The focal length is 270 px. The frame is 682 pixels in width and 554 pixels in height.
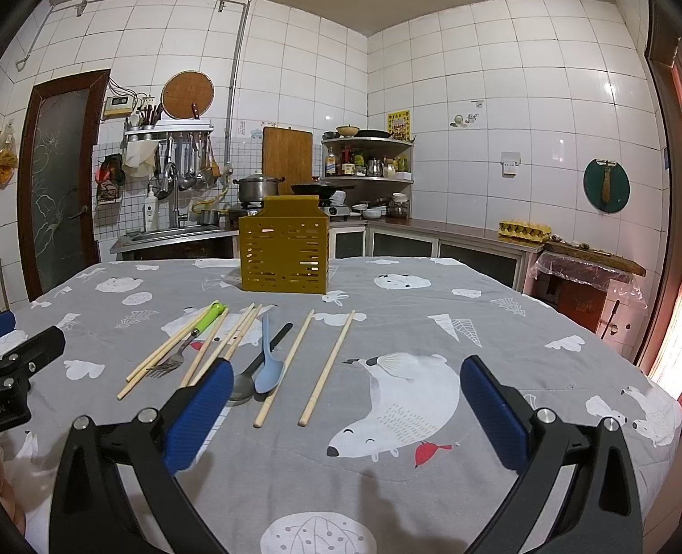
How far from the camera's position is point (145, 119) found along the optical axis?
1.142 m

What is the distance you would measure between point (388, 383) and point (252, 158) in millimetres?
1927

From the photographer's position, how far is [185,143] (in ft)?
4.557

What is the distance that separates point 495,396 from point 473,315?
13.55 inches

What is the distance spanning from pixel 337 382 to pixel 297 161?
204.2cm

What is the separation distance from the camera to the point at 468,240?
130.0 cm

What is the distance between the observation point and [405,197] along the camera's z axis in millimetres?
2139

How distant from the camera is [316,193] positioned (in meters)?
1.737

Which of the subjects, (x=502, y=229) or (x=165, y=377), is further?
(x=502, y=229)

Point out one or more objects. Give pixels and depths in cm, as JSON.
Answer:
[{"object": "dark-handled metal spoon", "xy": [242, 386], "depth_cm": 22.4}]

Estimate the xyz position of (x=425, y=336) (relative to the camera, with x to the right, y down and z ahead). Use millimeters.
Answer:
(106, 75, 329)

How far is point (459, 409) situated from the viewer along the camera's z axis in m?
0.200

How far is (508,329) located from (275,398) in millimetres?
315

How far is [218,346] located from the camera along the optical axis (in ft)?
0.930

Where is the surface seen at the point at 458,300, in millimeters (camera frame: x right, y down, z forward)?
(205, 41, 447)

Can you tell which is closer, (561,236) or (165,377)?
(165,377)

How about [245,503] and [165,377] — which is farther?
[165,377]

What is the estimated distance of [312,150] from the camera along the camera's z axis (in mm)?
2057
